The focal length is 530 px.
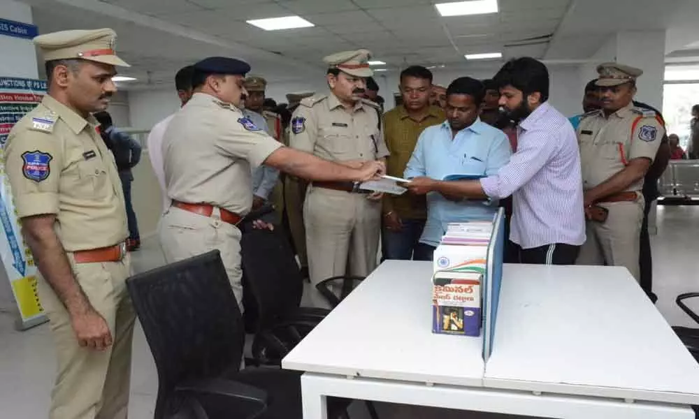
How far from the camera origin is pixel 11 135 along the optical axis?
1.70 m

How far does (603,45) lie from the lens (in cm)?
872

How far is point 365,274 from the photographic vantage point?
3230 millimetres

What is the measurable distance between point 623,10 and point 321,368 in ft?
21.1

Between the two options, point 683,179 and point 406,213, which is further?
point 683,179

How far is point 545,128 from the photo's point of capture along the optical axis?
2379 millimetres

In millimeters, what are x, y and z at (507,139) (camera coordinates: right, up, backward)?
(821, 366, -2750)

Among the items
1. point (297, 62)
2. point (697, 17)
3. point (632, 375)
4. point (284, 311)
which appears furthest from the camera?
point (297, 62)

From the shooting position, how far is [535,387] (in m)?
1.29

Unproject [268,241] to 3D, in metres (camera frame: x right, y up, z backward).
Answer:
(-0.37, -0.15, -2.42)

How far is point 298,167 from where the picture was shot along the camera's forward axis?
2268mm

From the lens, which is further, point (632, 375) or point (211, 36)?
point (211, 36)

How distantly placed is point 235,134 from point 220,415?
1082mm

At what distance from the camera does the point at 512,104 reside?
8.24 feet

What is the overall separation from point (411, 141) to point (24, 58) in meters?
3.48

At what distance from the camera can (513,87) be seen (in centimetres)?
247

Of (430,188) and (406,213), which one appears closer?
(430,188)

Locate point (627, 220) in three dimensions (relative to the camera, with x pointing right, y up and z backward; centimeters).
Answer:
(167, -7, -318)

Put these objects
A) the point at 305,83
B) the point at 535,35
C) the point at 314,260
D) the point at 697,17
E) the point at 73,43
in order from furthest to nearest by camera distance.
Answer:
the point at 305,83, the point at 535,35, the point at 697,17, the point at 314,260, the point at 73,43

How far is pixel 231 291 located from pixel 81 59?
3.11 feet

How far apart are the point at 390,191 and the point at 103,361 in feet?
4.79

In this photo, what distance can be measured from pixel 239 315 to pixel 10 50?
12.7ft

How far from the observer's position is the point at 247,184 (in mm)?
2369
